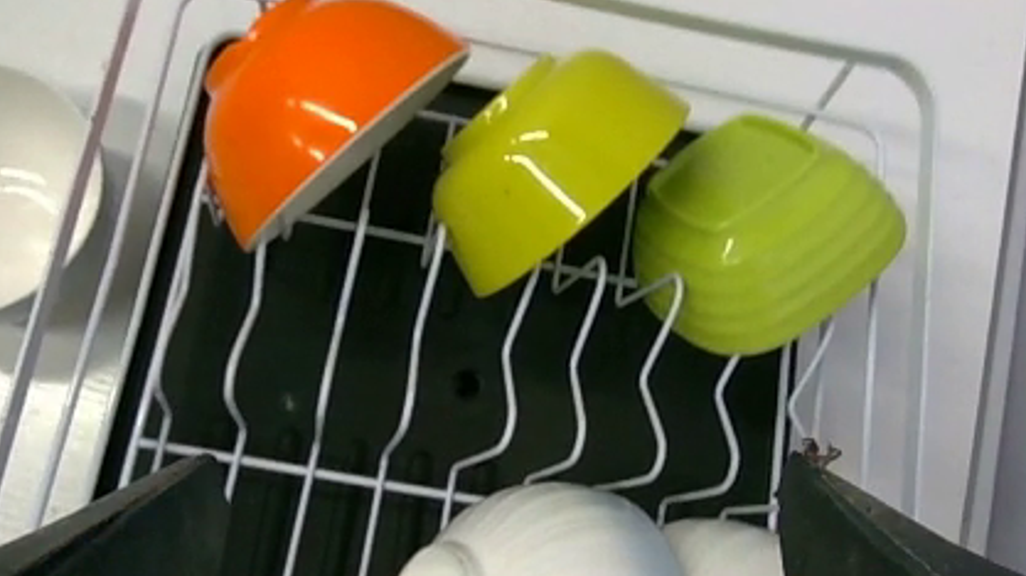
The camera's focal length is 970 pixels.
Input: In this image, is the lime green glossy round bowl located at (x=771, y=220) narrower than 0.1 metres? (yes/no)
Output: yes
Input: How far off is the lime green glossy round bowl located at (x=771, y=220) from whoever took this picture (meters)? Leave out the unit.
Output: 0.362
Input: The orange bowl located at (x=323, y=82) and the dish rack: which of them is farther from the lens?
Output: dish rack
